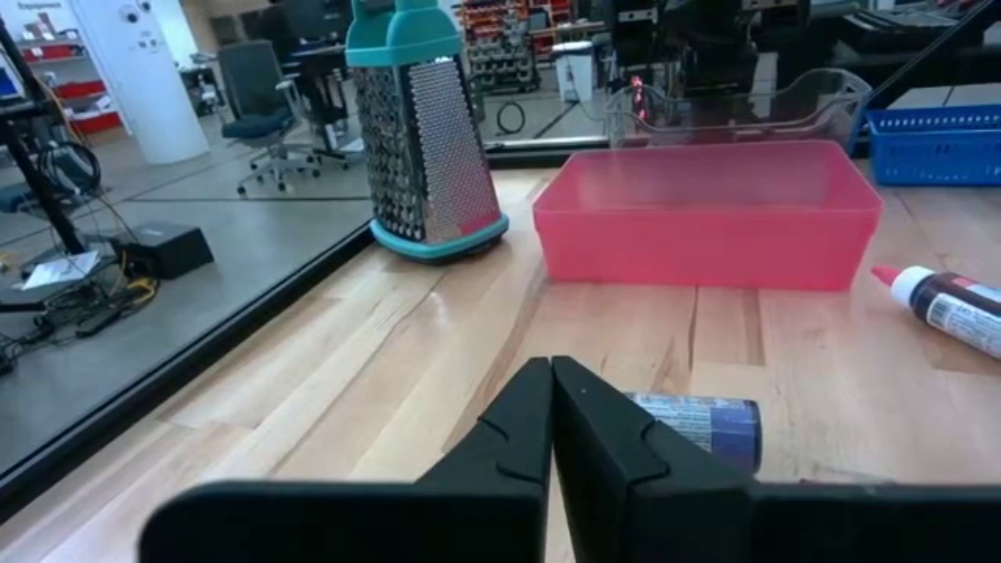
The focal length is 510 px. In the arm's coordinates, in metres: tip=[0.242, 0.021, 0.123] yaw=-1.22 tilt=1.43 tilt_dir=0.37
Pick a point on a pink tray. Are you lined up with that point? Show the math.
Pink tray: pixel (745, 216)
Going straight down, the gripper lands: below the picture
Gap right in the picture ≈ 0.146 m
Gap up in the picture ≈ 0.240 m
Picture right, in the arm's axes = (cos(yaw), sin(yaw)) = (cos(-1.22), sin(-1.22)) = (0.344, -0.939)
Picture up, in the arm's axes = (-sin(yaw), cos(yaw)) = (0.939, 0.344)
Move = gap right × picture right + gap up × picture up = 0.146 × (0.344, -0.939) + 0.240 × (0.939, 0.344) = (0.276, -0.055) m
Target = tip + move = (0.242, 0.021) + (0.276, -0.055) = (0.518, -0.034) m
Length of the move = √(0.276² + (-0.055)²) = 0.281 m
Lined up (within 0.02 m)? 0.281 ≥ 0.02, so no
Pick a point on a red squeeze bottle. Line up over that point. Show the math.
Red squeeze bottle: pixel (950, 302)
Going straight down, the gripper lands: below the picture
Gap right in the picture ≈ 0.244 m
Gap up in the picture ≈ 0.174 m
Picture right, in the arm's axes = (cos(yaw), sin(yaw)) = (cos(-1.22), sin(-1.22)) = (0.344, -0.939)
Picture up, in the arm's axes = (-sin(yaw), cos(yaw)) = (0.939, 0.344)
Move = gap right × picture right + gap up × picture up = 0.244 × (0.344, -0.939) + 0.174 × (0.939, 0.344) = (0.247, -0.169) m
Target = tip + move = (0.242, 0.021) + (0.247, -0.169) = (0.489, -0.148) m
Length of the move = √(0.247² + (-0.169)²) = 0.299 m
Lined up to begin with (within 0.02 m)? 0.299 ≥ 0.02, so no
